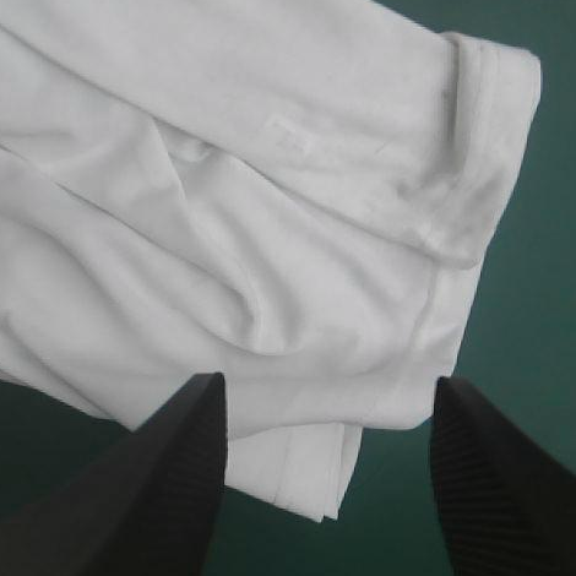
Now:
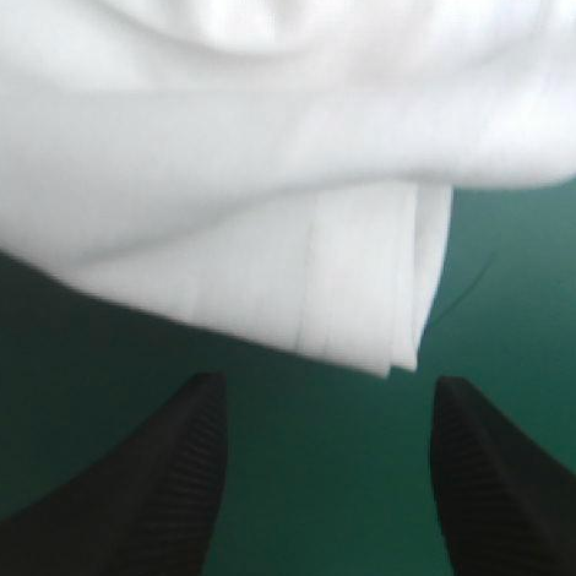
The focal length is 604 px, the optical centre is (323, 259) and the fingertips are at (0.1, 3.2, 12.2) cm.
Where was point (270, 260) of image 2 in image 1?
[268, 451]
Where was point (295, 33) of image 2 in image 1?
[294, 348]
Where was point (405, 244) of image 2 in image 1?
[337, 448]
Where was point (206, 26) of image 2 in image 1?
[253, 344]
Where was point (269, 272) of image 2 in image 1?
[266, 457]
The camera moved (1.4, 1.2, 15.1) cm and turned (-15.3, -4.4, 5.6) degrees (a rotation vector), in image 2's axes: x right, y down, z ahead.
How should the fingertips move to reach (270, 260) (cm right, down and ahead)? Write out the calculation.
Match in image 1: (268, 451)
Lens distortion: small
With the camera's turn undone = (268, 451) rotated by (15.3, 4.4, -5.6) degrees = (327, 285)
Parallax in x = 327 - 270 = 57 px
Pixels from centre = 327 - 323 = 4 px
Depth = (focal length * move right - pixels from centre * move ahead) / parallax = (604 * 1.4 - 4 * 15.1) / 57 = (845.6 - 60.4) / 57 = 785.2 / 57 = 13.8 cm
Right of the camera = (x - centre x) * depth / focal length = (270 - 323) * 13.8 / 604 = -1.2 cm
Down from the camera = (y - centre y) * depth / focal length = (260 - 259) * 13.8 / 604 = 0.0 cm
Offset = (right, down, depth) - fingertips = (-1.2, 0.0, 13.8) - (0.1, 3.2, 12.2) = (-1.3, -3.2, 1.6) cm
Between the fingers? no
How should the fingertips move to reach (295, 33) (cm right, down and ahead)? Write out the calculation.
Match in image 1: (294, 348)
Lens distortion: small
With the camera's turn undone = (294, 348) rotated by (15.3, 4.4, -5.6) degrees = (342, 186)
Parallax in y = 186 - 33 = 153 px
Pixels from centre = 186 - 259 = -73 px
Depth = (focal length * move down - pixels from centre * move ahead) / parallax = (604 * 1.2 - (-73) * 15.1) / 153 = (724.8 - (-1102.3)) / 153 = 1827.1 / 153 = 11.9 cm
Right of the camera = (x - centre x) * depth / focal length = (295 - 323) * 11.9 / 604 = -0.6 cm
Down from the camera = (y - centre y) * depth / focal length = (33 - 259) * 11.9 / 604 = -4.5 cm
Offset = (right, down, depth) - fingertips = (-0.6, -4.5, 11.9) - (0.1, 3.2, 12.2) = (-0.7, -7.7, -0.3) cm
Between the fingers? no
